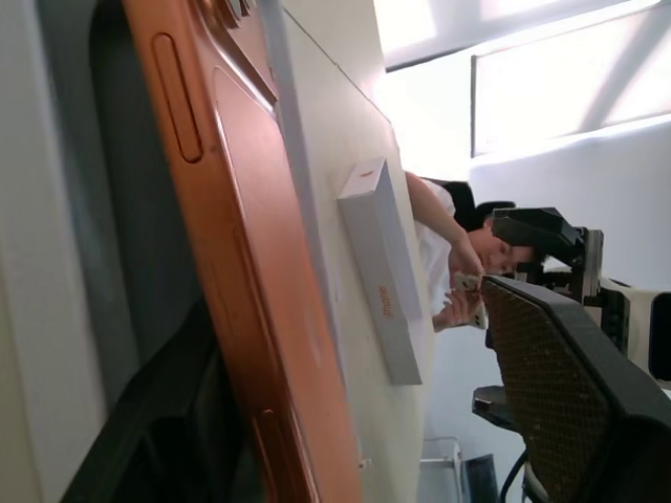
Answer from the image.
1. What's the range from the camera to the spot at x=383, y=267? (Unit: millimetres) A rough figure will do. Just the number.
328
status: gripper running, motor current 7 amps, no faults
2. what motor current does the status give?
7 amps
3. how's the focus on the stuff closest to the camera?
a bit soft and blurry
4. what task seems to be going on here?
an orange phone seems to be getting handled at its box, maybe for packing or unpacking.
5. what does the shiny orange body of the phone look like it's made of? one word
metal
